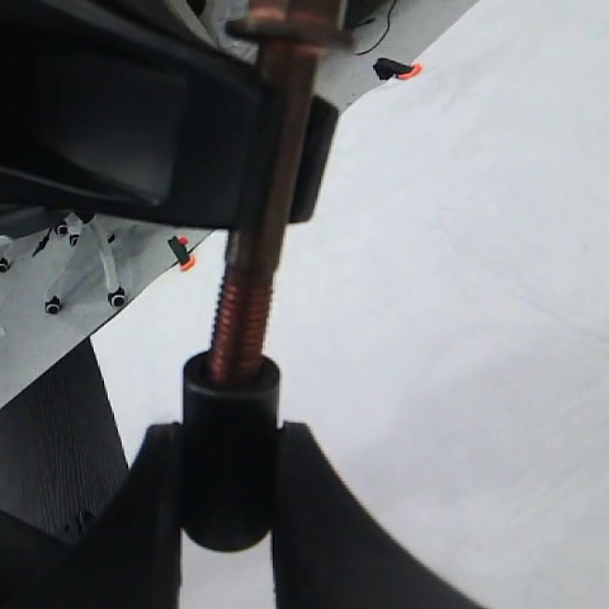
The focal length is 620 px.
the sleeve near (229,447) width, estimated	1.6 centimeters
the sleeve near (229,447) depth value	10.3 centimeters
